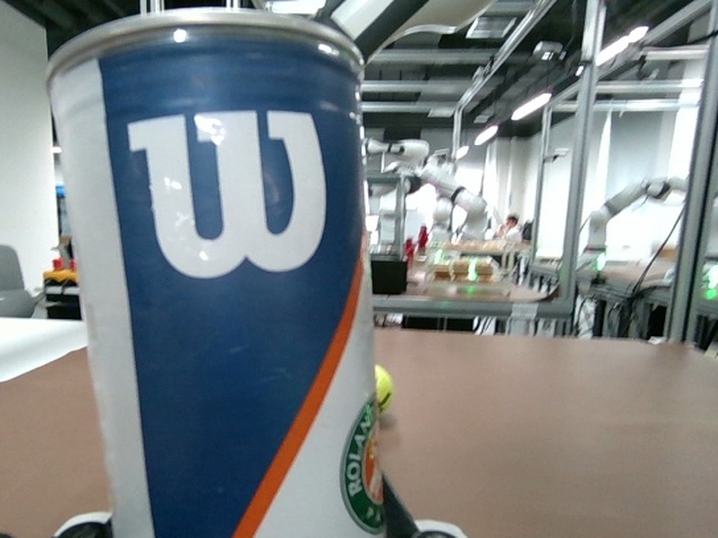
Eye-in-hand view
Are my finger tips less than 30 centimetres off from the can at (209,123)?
Yes
